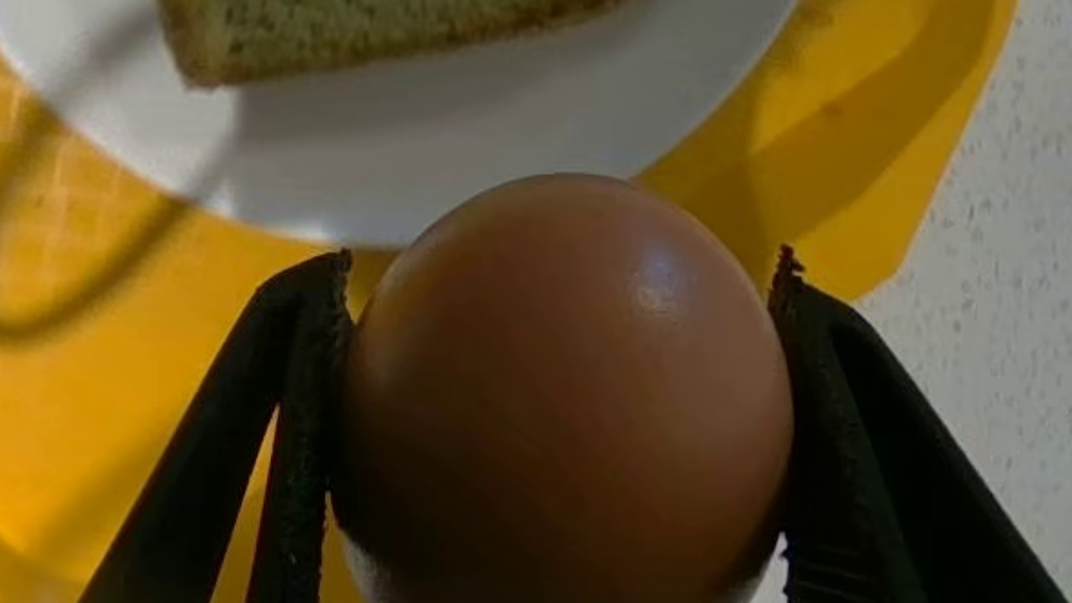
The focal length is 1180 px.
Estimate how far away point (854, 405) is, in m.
0.101
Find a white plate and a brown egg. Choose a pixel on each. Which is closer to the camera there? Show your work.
White plate: pixel (329, 157), depth ≈ 25.6 cm
Brown egg: pixel (562, 384), depth ≈ 9.1 cm
Depths: 9.1 < 25.6
Closer to the camera: brown egg
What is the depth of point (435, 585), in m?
0.097
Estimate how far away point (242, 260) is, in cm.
27.6
